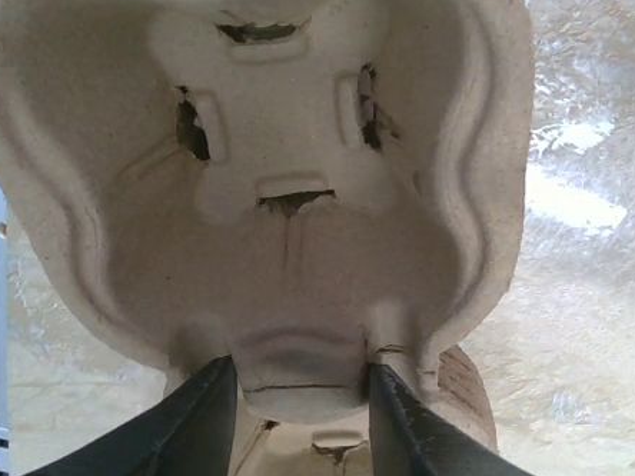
Taking the spot at pixel (x=222, y=326) as the reference, how far behind it is the spot at pixel (x=96, y=432) in depth (cm)?
11.9cm

Which one's nearer, the moulded pulp cup carrier near (x=296, y=145) or the spot at pixel (x=189, y=438)?
the spot at pixel (x=189, y=438)

Which of the spot at pixel (x=482, y=342) and the spot at pixel (x=322, y=473) is at the greater distance from the camera?
the spot at pixel (x=482, y=342)

Measure the spot at pixel (x=482, y=342) to the moulded pulp cup carrier near (x=296, y=145), straight line. In cm, please.
11.7cm

The spot at pixel (x=614, y=197) is how far from the camera (cm)?
18.1cm

From the spot at pixel (x=538, y=438), how far is the spot at pixel (x=222, y=326) (cm)?
17.6cm

What's the as-the-crow-flies distance from the spot at pixel (x=96, y=432) to the spot at pixel (x=189, y=438) (cm)?
19.6cm

